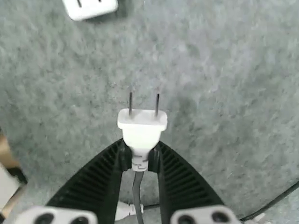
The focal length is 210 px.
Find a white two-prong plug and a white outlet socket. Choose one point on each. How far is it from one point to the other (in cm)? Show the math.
White two-prong plug: pixel (141, 125), depth: about 11.1 cm
White outlet socket: pixel (90, 7), depth: about 12.6 cm
Gap across the image: about 7.6 cm
Depth gap = 12.6 - 11.1 = 1.5 cm
Straight-line distance = sqrt(gap across the image^2 + depth gap^2) = sqrt(7.6^2 + 1.5^2) = 7.7 cm
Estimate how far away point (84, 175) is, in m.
0.091
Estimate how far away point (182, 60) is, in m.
0.161
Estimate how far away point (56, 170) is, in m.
0.197
